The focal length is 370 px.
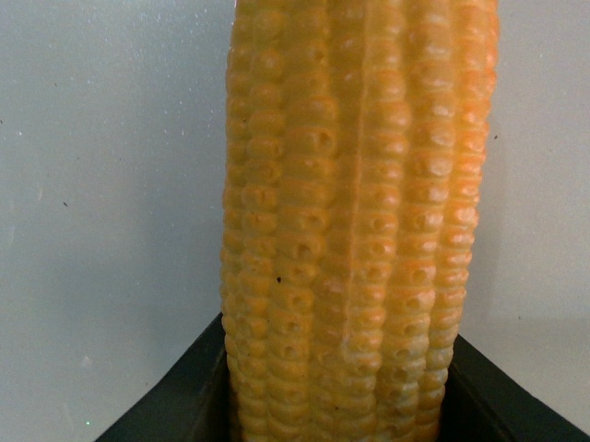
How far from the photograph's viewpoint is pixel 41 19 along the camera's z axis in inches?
4.16

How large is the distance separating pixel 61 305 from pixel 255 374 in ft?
0.28

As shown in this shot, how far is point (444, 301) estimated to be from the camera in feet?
0.21

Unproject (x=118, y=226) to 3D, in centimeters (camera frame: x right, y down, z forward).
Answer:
(-5.4, 0.0, 11.2)

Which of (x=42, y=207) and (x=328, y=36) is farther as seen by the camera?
(x=42, y=207)

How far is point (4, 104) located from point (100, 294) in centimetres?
6.4

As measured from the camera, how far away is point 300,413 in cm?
6.4

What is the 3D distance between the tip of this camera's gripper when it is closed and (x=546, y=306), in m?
0.07

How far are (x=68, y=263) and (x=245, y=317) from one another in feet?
0.26

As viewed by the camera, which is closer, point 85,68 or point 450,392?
point 450,392

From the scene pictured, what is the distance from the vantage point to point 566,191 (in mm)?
100

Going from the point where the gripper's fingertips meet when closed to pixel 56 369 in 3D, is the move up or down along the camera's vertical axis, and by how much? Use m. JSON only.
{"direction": "down", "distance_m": 0.025}

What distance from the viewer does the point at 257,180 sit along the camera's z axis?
0.201 feet

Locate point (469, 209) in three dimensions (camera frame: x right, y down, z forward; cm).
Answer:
(2.9, -0.3, 6.2)

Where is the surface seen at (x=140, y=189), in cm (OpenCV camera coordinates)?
(-4.6, -1.1, 11.0)

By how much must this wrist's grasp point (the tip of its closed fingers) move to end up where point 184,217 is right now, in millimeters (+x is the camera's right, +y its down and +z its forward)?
(-41, -25, 10)

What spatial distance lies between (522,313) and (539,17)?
80mm

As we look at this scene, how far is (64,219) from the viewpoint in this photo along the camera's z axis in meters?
0.11

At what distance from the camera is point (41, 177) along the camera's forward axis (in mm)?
112

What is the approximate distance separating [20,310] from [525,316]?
6.15 inches

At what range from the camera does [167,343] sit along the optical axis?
115 mm

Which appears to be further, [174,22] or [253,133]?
[174,22]

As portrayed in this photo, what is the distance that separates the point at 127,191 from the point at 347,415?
8.8 centimetres

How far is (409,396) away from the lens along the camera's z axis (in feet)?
0.21

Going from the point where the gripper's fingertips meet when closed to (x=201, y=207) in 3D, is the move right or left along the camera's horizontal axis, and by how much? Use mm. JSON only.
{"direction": "left", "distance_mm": 36}
